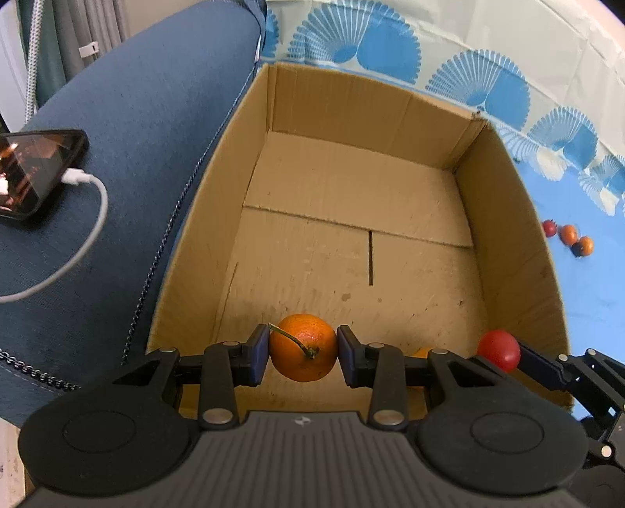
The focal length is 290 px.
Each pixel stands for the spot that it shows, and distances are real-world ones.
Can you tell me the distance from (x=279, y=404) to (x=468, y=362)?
0.534ft

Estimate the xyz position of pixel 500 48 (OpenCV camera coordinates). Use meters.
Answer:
(0.405, -0.441, 0.371)

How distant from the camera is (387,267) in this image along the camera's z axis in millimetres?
278

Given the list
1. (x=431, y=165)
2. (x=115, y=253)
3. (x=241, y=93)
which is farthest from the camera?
(x=241, y=93)

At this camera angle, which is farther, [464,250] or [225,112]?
[225,112]

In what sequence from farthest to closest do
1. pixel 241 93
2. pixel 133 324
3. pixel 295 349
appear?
pixel 241 93 > pixel 133 324 > pixel 295 349

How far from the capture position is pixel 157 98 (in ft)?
0.699

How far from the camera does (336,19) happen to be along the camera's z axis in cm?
39.1

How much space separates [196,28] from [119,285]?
365 millimetres

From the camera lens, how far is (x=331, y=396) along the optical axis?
212 millimetres

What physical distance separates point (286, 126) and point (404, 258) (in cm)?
21.6

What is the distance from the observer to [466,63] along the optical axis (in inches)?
16.52

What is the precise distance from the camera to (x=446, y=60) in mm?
427

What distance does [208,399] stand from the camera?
6.5 cm

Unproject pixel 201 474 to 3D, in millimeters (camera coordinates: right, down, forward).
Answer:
(-19, 39, 40)

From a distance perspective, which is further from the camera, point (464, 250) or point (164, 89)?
point (464, 250)

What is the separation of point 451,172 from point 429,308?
21.5cm

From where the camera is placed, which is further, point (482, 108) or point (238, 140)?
point (482, 108)

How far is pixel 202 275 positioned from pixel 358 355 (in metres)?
0.126

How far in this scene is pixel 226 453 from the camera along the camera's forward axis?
0.154ft

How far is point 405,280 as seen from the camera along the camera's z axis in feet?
0.899

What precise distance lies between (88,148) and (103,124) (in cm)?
4.2

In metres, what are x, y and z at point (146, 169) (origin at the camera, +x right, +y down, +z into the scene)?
(-0.127, -0.074, 0.201)
